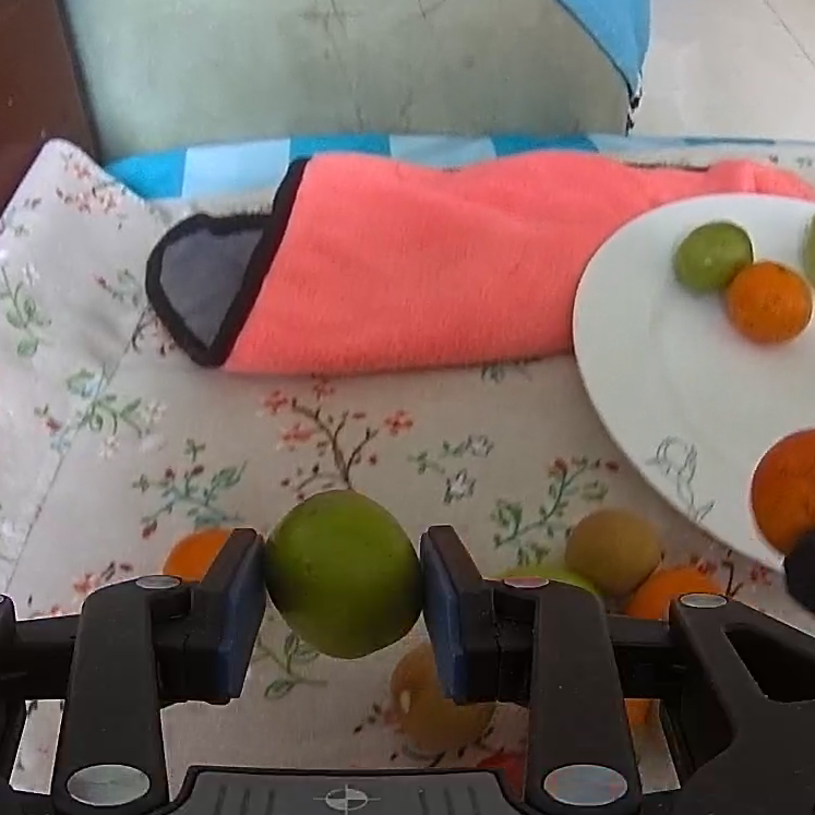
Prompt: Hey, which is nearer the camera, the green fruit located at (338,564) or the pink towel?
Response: green fruit

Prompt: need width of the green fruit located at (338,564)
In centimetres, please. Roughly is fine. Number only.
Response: 3

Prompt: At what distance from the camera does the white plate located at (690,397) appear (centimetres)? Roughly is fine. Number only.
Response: 28

